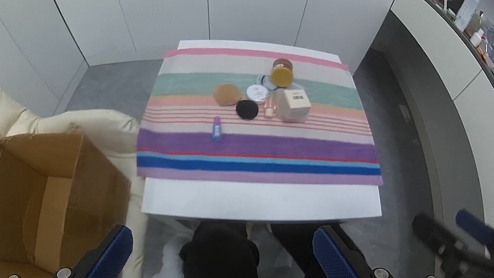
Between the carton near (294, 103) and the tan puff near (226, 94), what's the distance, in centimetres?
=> ~16.7 centimetres.
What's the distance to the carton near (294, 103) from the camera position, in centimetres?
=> ~41.9 centimetres.
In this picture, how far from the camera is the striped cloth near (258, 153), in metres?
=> ~0.454 metres.
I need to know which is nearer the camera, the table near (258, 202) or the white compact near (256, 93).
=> The table.
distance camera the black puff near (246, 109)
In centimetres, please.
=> ~48.9 centimetres.
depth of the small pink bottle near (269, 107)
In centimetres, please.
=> ~48.1 centimetres.
